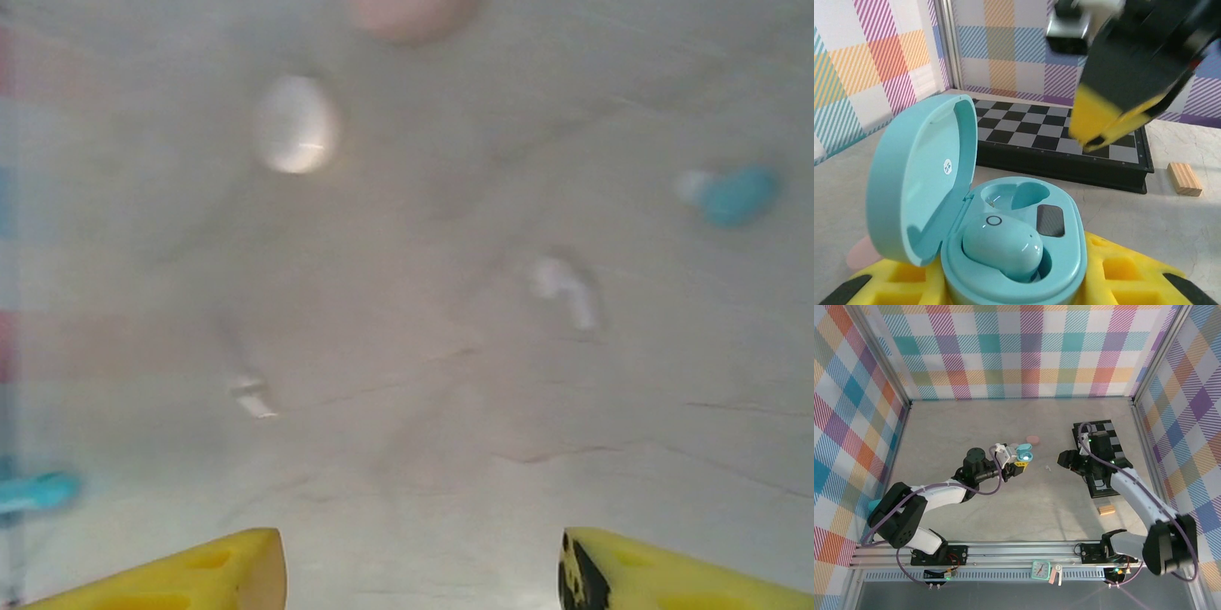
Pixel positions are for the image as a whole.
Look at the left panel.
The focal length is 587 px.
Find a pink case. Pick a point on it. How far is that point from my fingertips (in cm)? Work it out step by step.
Where the fingertips would meet: pixel (420, 559), depth ≈ 9.3 cm
Pink case: pixel (411, 2), depth ≈ 24.0 cm
Forward = object depth - fingertip depth = 24.0 - 9.3 = 14.7 cm
Right of the fingertips ≈ -0.1 cm
Down from the fingertips ≈ -17.4 cm
Total distance = √(forward² + right² + down²) = √(14.7² + (-0.1)² + (-17.4)²) = 22.8 cm
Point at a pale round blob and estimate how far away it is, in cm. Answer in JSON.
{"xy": [297, 124], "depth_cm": 29.6}
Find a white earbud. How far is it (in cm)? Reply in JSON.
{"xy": [568, 292], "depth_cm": 22.3}
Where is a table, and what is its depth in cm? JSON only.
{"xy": [433, 470], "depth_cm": 26.8}
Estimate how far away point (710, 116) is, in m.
0.191
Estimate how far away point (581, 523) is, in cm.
22.3
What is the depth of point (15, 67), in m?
0.627
